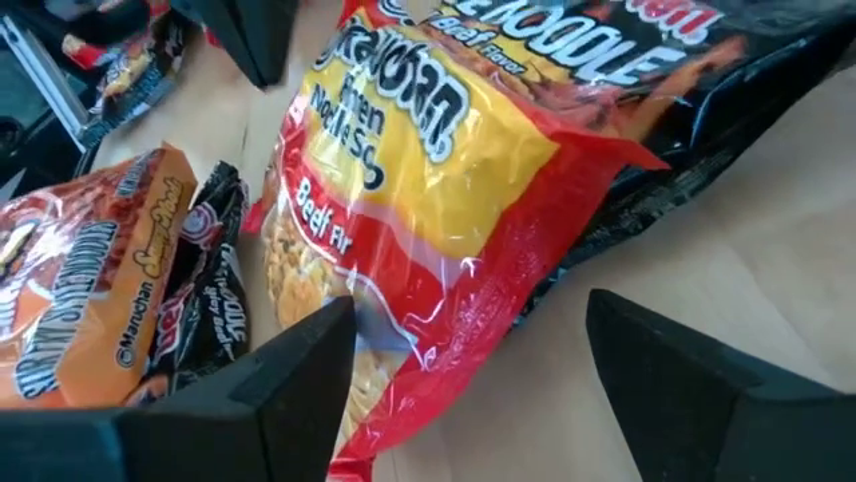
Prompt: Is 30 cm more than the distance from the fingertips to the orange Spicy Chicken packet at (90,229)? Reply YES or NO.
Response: YES

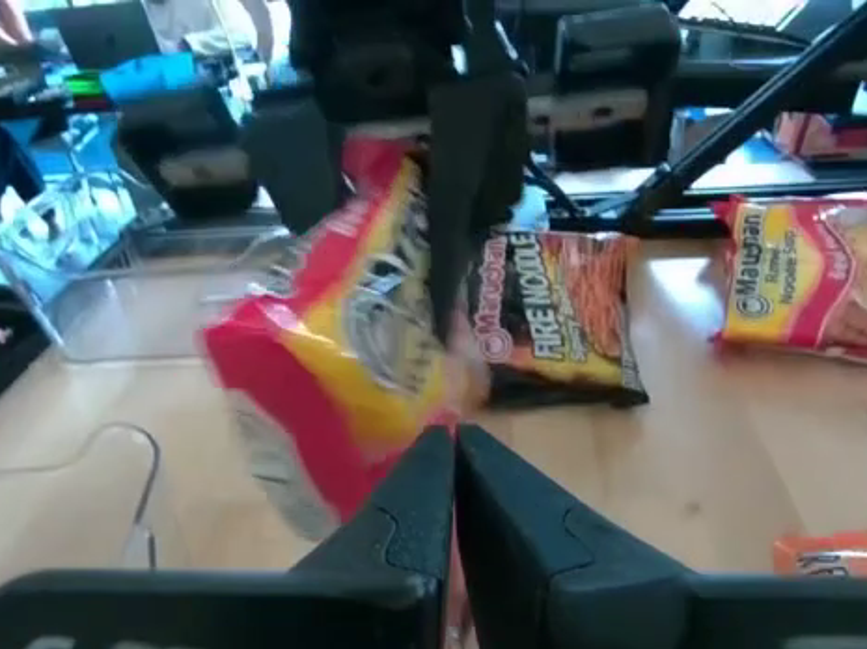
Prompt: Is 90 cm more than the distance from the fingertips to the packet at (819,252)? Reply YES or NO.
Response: YES

